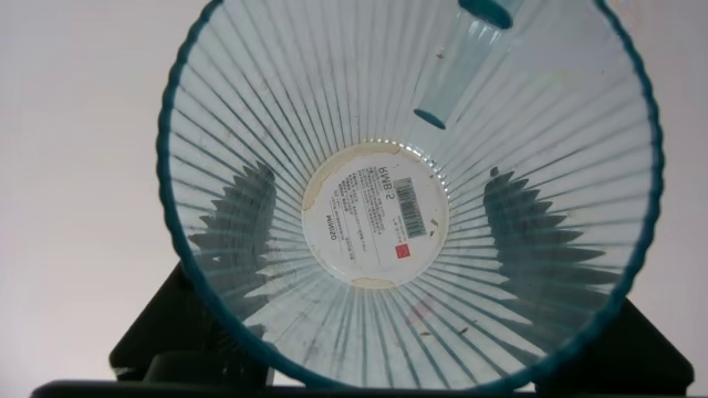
Operator: At what distance from the camera does pixel <99, 111> appear?
Robot: 257 millimeters
Operator: Say whether pixel <114, 245> is located less than 500 millimeters from the camera that shot this. (Y/N)
Robot: Y
Operator: Check whether the distance from the camera to pixel <79, 210> exceeds 200 millimeters. (Y/N)
Robot: Y
Operator: Is pixel <48, 222> more than 100 millimeters from where the picture was taken? (Y/N)
Robot: Y
Operator: At what distance from the camera does pixel <79, 202> appear?
Robot: 259 millimeters
Operator: If I'm looking through this camera, how far away is pixel <106, 113>?
Robot: 257 millimeters
Operator: Camera-to-pixel <97, 155> range?
Robot: 258 millimeters
